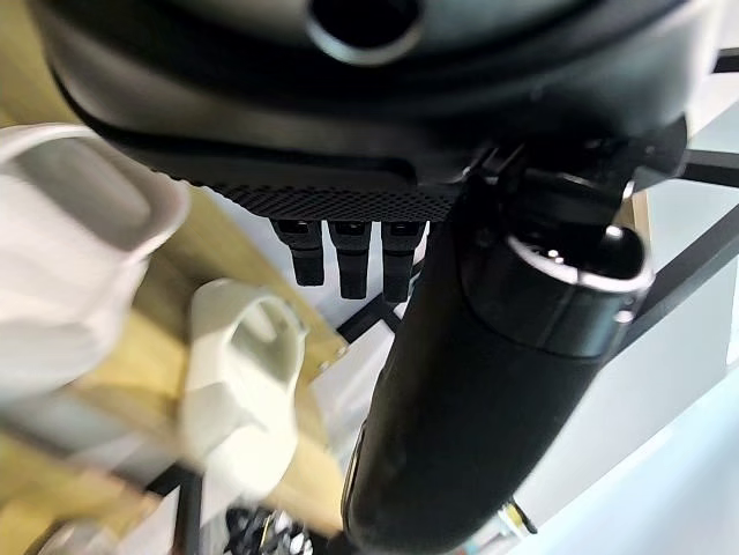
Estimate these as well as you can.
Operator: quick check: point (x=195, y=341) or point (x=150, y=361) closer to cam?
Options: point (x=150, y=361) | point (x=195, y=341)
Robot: point (x=150, y=361)
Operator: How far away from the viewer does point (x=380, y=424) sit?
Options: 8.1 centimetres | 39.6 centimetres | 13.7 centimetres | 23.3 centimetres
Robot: 8.1 centimetres
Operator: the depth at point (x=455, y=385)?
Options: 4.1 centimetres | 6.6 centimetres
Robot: 6.6 centimetres
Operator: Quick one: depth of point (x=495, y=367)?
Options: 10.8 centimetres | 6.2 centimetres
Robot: 6.2 centimetres
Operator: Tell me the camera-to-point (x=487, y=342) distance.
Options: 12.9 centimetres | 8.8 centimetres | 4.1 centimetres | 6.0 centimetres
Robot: 6.0 centimetres
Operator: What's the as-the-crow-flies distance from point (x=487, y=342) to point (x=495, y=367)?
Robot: 0.5 centimetres
